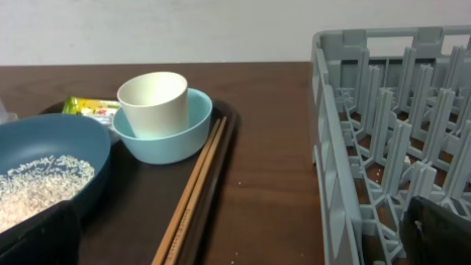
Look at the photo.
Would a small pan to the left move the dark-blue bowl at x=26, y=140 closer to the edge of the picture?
no

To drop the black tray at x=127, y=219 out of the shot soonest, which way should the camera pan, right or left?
right

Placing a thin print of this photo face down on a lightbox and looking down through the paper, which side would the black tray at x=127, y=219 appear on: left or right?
right

